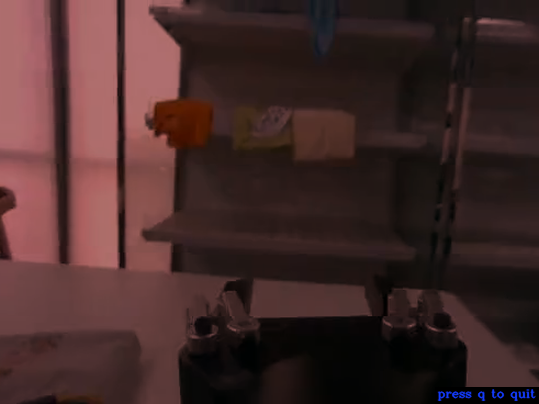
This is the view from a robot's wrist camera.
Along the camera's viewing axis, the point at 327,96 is 1.07m out.
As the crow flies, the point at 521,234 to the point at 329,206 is 0.59m.
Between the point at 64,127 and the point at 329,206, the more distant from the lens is the point at 64,127.
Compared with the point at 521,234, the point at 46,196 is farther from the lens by 0.38m.
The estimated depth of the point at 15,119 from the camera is 1.39m.
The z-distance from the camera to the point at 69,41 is 1.32m.
